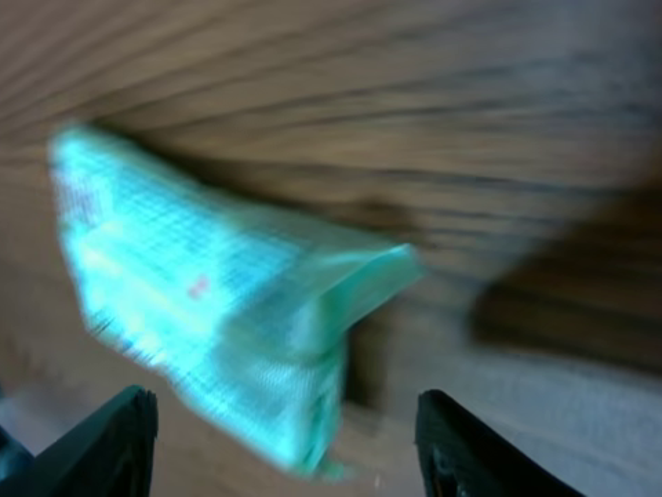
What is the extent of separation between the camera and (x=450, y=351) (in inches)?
4.29

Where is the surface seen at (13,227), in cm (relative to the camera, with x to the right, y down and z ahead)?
(-17.9, -1.2, 23.7)

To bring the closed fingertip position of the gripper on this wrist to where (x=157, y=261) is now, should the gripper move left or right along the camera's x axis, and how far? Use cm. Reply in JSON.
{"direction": "left", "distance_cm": 3.9}

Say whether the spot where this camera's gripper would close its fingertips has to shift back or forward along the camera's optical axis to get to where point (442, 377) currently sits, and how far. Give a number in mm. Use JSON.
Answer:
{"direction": "forward", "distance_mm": 19}

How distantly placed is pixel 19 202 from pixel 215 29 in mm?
176

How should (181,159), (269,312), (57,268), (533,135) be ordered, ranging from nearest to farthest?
(533,135), (269,312), (181,159), (57,268)

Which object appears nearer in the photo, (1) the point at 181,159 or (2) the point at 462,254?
(2) the point at 462,254

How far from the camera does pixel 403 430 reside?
0.130 metres

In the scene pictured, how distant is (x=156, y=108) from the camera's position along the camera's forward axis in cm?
12.8

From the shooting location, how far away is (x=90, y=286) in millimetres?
144

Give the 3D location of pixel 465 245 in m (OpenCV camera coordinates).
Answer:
(0.027, -0.001, 0.095)

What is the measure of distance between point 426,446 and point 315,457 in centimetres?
3.9

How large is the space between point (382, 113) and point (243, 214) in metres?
0.041

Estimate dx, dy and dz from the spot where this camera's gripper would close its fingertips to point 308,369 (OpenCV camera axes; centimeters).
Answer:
(0.2, -0.7, 0.9)

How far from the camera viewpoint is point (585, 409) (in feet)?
0.316

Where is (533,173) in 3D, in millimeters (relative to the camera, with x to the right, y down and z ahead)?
(35, -13, 81)

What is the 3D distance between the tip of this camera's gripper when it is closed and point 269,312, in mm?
22

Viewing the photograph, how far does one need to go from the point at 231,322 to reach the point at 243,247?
0.020 metres

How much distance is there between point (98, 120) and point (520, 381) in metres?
0.149

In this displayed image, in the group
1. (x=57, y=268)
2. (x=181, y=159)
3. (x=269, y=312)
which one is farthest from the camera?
(x=57, y=268)

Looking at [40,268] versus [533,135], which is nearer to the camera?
[533,135]

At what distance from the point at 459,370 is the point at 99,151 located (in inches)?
4.60

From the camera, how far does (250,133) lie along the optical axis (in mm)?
113

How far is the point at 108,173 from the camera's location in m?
0.124

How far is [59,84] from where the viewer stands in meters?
0.151

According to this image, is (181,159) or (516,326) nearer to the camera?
(516,326)

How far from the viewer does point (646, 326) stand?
3.26 inches
